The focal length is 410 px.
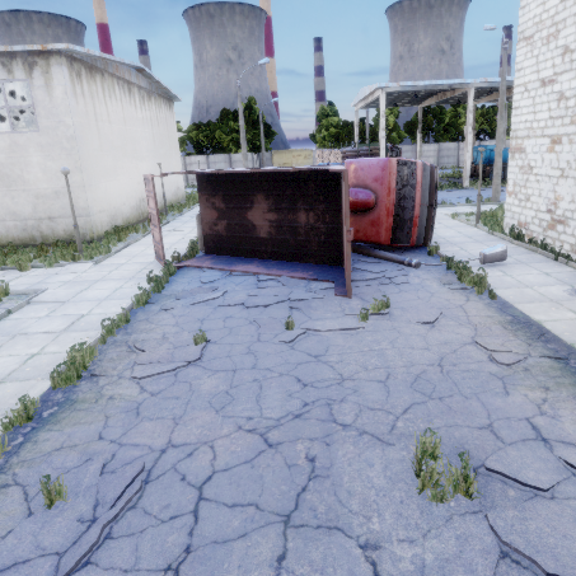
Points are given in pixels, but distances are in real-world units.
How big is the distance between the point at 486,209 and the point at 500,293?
45.1ft

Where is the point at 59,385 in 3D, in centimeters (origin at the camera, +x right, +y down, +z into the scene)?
(-376, 158, 709)

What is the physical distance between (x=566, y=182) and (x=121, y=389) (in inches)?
514

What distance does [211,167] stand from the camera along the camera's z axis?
4938 cm

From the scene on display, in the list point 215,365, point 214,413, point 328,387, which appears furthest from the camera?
point 215,365

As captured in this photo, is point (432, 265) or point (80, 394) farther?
point (432, 265)

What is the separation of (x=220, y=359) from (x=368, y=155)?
1238 inches

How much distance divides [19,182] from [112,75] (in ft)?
24.9

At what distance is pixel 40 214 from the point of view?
1830cm

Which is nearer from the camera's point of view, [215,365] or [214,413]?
[214,413]

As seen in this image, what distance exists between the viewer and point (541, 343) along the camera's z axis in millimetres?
7136

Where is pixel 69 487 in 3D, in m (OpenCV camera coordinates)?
(-2.46, 2.23, 4.93)

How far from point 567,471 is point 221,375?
4943 millimetres

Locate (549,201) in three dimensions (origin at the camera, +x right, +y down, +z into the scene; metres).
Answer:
(8.51, -2.83, 12.58)

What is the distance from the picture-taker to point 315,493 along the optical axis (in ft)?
15.0

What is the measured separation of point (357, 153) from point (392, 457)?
32.3 m

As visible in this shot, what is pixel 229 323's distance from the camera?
912 centimetres

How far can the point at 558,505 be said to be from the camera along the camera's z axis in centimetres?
414

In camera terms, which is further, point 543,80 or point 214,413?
point 543,80

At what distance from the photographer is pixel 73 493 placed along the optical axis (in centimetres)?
485

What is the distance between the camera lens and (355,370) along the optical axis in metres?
6.87

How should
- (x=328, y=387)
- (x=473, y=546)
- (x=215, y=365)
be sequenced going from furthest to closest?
(x=215, y=365), (x=328, y=387), (x=473, y=546)

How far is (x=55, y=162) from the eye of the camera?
1755cm
